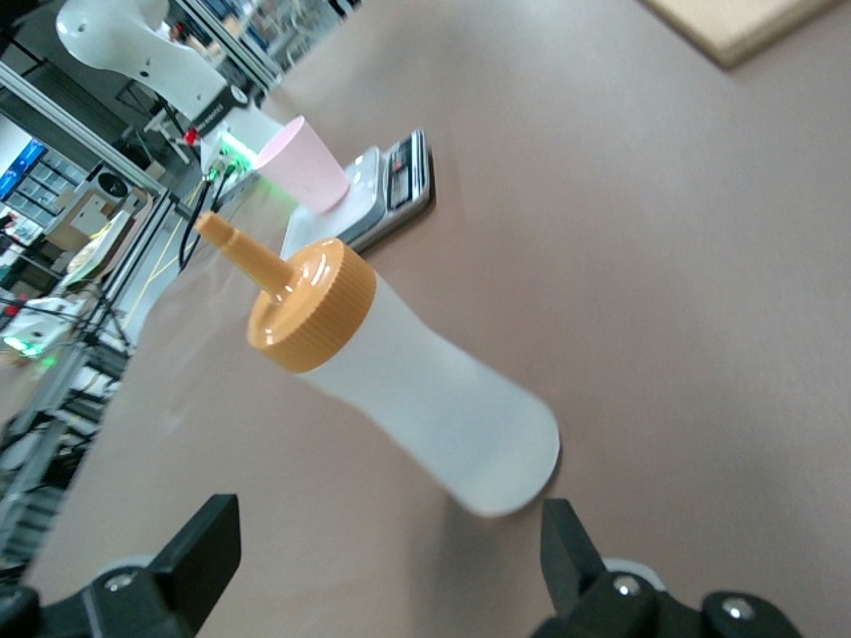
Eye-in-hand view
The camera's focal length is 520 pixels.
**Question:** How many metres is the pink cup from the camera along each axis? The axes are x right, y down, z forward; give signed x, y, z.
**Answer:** (-0.136, -0.163, 0.519)

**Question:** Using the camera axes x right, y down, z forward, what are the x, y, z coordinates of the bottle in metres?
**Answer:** (-0.034, 0.000, 0.175)

